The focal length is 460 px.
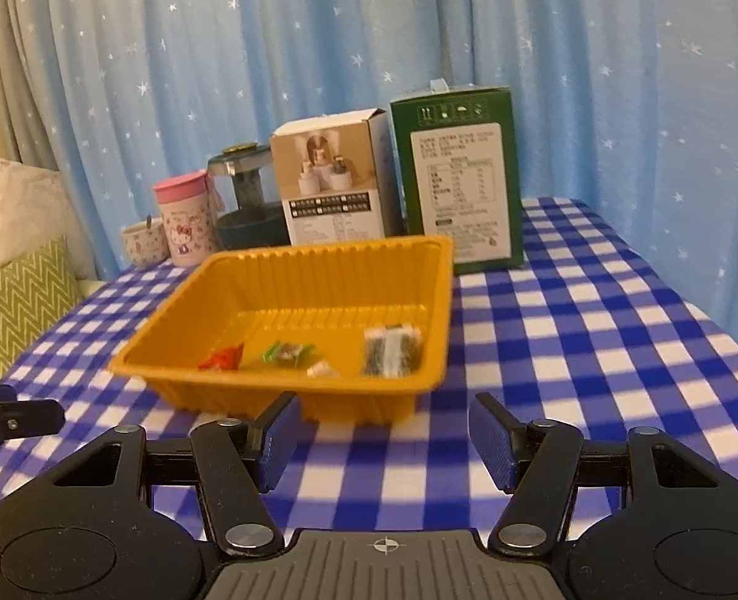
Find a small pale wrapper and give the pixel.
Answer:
(323, 370)

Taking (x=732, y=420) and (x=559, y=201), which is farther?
(x=559, y=201)

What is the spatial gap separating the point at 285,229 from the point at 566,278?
40.7 centimetres

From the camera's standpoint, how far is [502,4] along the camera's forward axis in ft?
2.020

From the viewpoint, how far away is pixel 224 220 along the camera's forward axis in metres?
0.708

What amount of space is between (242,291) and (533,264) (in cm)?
33.6

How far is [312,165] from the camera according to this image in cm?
57.4

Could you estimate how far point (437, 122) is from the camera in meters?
0.450

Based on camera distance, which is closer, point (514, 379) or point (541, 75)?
point (514, 379)

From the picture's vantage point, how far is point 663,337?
35.3 cm

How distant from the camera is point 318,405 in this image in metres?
0.332

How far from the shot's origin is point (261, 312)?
51.2 centimetres

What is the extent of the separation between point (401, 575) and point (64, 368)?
1.869ft

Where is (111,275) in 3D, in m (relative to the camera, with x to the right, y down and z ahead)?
(-0.849, -0.077, 1.371)

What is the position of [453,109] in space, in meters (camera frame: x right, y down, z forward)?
(0.086, -0.194, 0.442)

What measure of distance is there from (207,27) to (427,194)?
0.712m

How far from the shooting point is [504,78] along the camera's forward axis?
675mm

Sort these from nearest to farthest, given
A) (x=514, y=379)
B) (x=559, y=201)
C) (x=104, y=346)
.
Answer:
(x=514, y=379) → (x=104, y=346) → (x=559, y=201)
